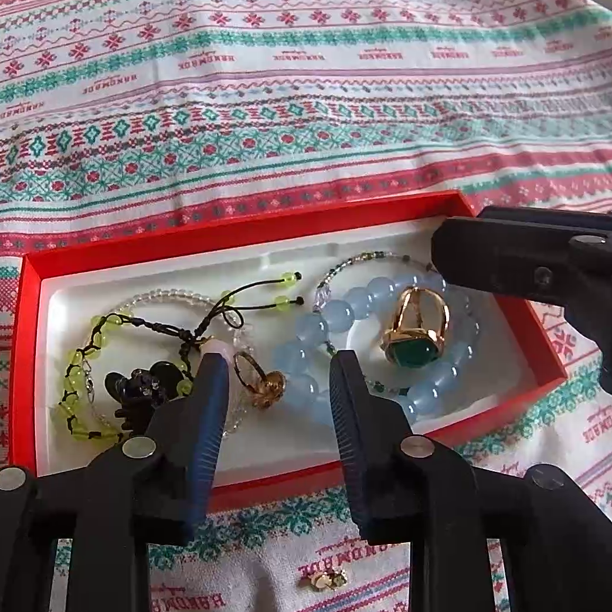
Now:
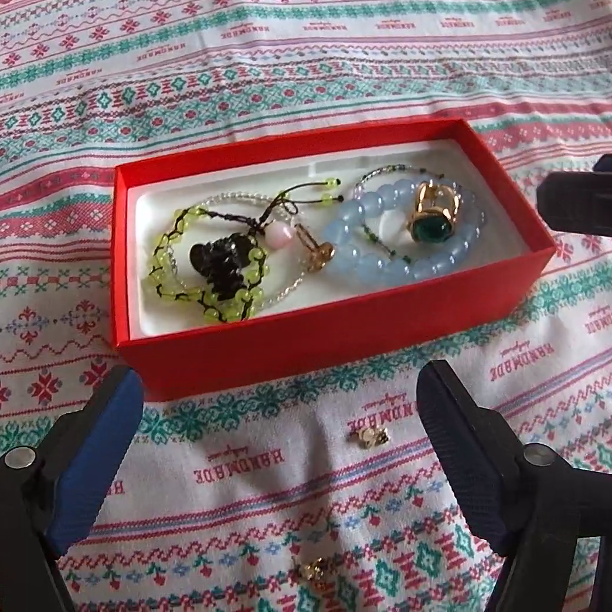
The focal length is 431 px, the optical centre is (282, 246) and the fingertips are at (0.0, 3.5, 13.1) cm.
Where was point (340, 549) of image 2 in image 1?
out of view
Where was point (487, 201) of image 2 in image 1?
[483, 302]
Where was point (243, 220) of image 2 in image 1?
[175, 331]
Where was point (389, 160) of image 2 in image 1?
[364, 247]
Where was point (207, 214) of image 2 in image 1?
[131, 322]
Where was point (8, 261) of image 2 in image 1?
out of view
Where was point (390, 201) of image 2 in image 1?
[362, 309]
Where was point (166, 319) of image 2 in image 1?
[79, 461]
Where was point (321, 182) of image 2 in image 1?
[276, 279]
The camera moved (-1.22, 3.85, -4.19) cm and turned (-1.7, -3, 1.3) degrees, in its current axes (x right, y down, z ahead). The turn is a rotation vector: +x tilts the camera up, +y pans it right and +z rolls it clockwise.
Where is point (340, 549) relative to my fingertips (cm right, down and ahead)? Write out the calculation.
In image 1: out of view, so can't triangulate
Estimated depth: about 13.9 cm
Right of the camera: about 2.3 cm
Down from the camera: about 12.1 cm
Offset = (right, down, depth) - fingertips = (2.3, 12.1, 13.9) - (0.0, 3.5, 13.1) = (2.3, 8.6, 0.8) cm
Between the fingers? no
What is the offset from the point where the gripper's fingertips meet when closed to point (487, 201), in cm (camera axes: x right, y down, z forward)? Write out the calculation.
In image 1: (483, 302)
Lens distortion: too large to triangulate
Estimated depth: about 19.4 cm
Right of the camera: about 10.1 cm
Down from the camera: about -2.2 cm
Offset = (right, down, depth) - fingertips = (10.1, -2.2, 19.4) - (0.0, 3.5, 13.1) = (10.1, -5.7, 6.3) cm
Between the fingers? no
